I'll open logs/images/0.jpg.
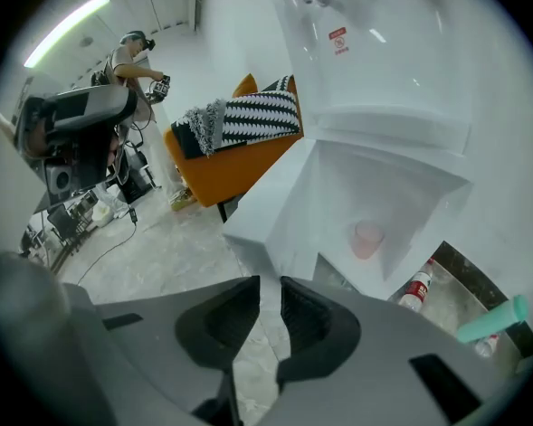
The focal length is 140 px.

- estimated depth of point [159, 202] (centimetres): 141.7
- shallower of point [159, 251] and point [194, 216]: point [159, 251]
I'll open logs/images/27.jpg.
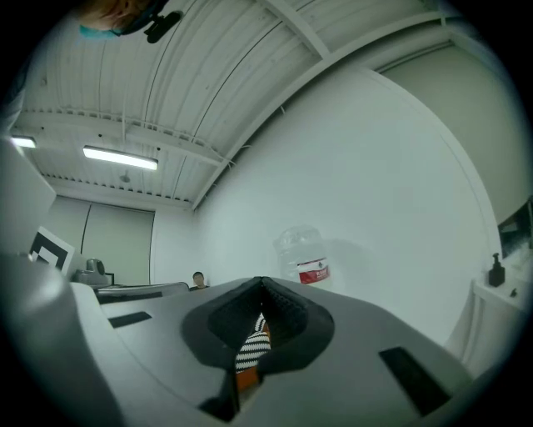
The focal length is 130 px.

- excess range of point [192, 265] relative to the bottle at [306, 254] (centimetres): 182.4
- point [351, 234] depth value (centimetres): 63.5
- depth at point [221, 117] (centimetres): 129.4
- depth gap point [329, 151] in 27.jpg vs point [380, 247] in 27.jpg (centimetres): 28.4
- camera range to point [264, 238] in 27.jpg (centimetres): 114.0
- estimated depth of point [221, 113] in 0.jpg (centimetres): 43.1
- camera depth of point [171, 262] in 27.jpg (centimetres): 215.5
